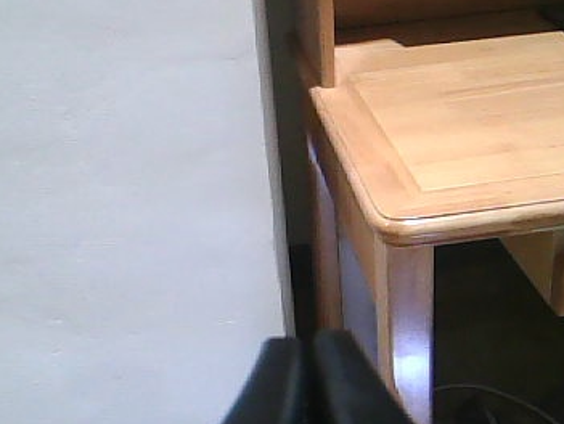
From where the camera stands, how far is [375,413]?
9.3 centimetres

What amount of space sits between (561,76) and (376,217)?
0.338 metres

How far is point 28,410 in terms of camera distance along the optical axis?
950mm

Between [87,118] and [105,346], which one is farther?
[105,346]

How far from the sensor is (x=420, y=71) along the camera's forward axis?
84.6cm

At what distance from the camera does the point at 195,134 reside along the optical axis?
2.707 feet

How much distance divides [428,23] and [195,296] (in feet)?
1.475

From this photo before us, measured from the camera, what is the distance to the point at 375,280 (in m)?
0.639

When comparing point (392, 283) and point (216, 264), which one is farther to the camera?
point (216, 264)

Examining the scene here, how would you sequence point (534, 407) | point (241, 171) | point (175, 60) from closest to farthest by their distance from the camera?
point (175, 60) < point (241, 171) < point (534, 407)

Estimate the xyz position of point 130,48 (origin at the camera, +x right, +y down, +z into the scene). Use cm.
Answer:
(-14.7, -15.9, 77.8)

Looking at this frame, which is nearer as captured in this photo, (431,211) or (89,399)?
(431,211)

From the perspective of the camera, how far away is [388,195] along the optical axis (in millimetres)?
606

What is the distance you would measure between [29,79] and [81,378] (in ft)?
1.181

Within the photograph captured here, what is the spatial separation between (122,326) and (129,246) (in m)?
0.105

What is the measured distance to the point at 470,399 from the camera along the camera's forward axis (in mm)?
1425

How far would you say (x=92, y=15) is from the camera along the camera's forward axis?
0.759 meters

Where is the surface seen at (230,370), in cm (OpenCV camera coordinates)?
(-6.1, 19.0, 96.5)

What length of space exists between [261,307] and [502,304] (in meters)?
0.864

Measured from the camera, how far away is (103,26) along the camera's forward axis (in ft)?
2.508

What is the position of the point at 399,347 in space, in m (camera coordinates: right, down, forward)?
(0.095, 0.110, 0.645)

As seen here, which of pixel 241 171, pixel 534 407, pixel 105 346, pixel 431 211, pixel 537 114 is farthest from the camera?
pixel 534 407

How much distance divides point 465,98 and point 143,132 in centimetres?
32.4
